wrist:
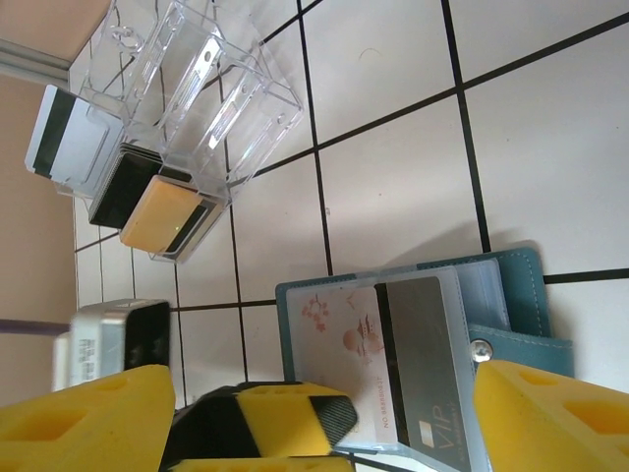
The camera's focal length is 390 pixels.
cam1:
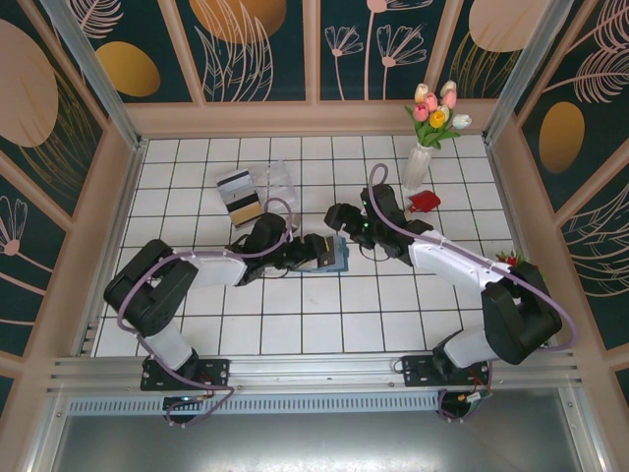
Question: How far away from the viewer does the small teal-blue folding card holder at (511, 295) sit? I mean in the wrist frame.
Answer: 17.5 cm

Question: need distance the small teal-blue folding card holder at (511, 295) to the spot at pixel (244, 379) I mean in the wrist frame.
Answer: 21.6 cm

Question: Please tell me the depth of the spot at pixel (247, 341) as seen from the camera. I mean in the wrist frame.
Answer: 31.0 cm

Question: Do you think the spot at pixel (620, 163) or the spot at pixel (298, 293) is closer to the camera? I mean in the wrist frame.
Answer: the spot at pixel (620, 163)

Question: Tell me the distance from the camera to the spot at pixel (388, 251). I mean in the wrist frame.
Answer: 22.4 cm

